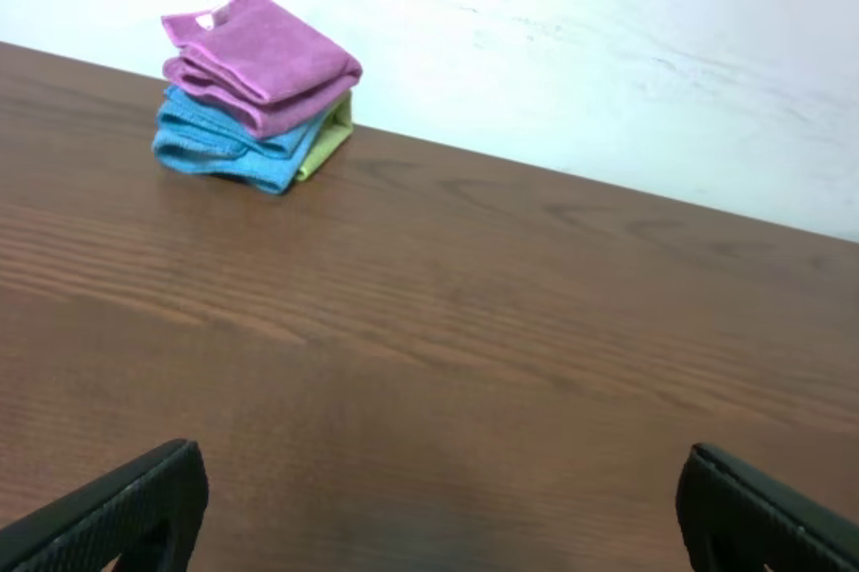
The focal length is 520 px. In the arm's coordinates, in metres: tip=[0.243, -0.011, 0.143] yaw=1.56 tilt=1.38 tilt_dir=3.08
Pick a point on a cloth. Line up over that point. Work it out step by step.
Cloth: pixel (213, 150)
Spot straight below the gripper: below the picture
Offset right in the picture ≈ -0.157 m
Offset up in the picture ≈ 0.346 m
Picture right, in the arm's axes = (cos(yaw), sin(yaw)) = (cos(1.56), sin(1.56)) = (0.011, 1.000)
Picture up, in the arm's axes = (-sin(yaw), cos(yaw)) = (-1.000, 0.011)
Move = offset right × picture right + offset up × picture up = -0.157 × (0.011, 1.000) + 0.346 × (-1.000, 0.011) = (-0.348, -0.153) m
New position = tip + move = (0.243, -0.011) + (-0.348, -0.153) = (-0.105, -0.164) m
Distance to move = √((-0.348)² + (-0.153)²) = 0.380 m
Lined up before moving (within 0.02 m)? 0.380 ≥ 0.02, so no
